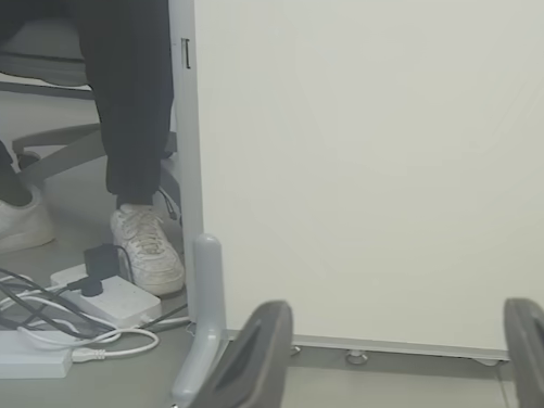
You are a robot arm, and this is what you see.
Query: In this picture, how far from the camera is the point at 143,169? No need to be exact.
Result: 1.20 m
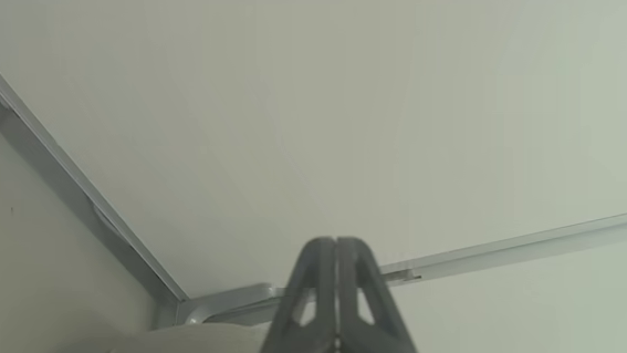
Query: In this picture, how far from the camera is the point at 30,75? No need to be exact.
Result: 0.70 m
